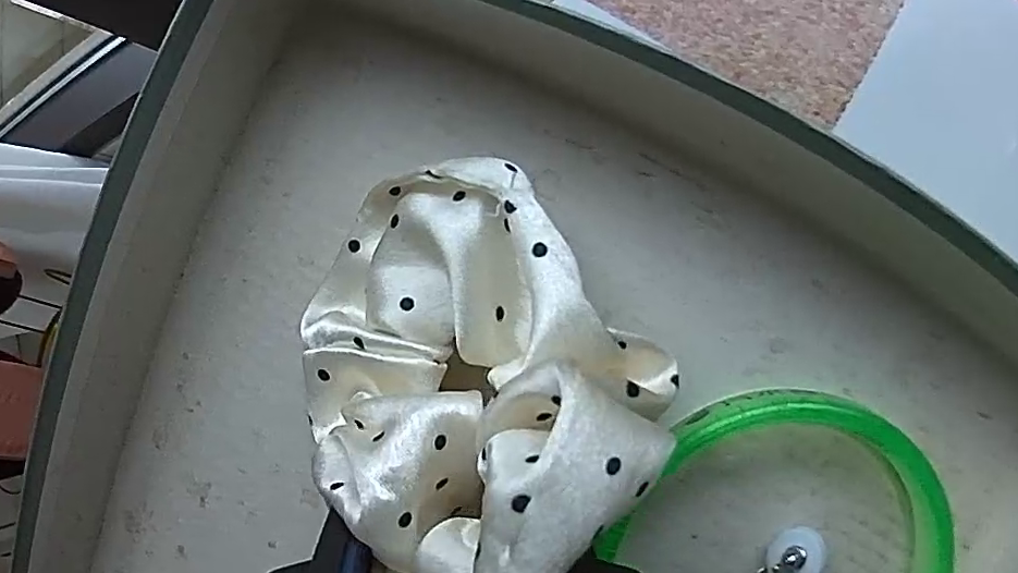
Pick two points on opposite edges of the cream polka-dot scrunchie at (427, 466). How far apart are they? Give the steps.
Actual size: about 5.7 cm
Edges: (314, 473), (665, 410)
Apparent size = sqrt((665 - 314)^2 + (473 - 410)^2) = 357 px
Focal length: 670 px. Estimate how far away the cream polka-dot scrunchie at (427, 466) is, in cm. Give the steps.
Depth = focal length * actual size / apparent size = 670 * 5.7 / 357 = 10.7 cm
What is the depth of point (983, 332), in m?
0.10
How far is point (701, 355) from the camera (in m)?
0.12
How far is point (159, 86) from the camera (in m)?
0.12
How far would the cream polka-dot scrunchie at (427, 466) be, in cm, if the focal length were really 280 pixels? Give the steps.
Depth = focal length * actual size / apparent size = 280 * 5.7 / 357 = 4.5 cm
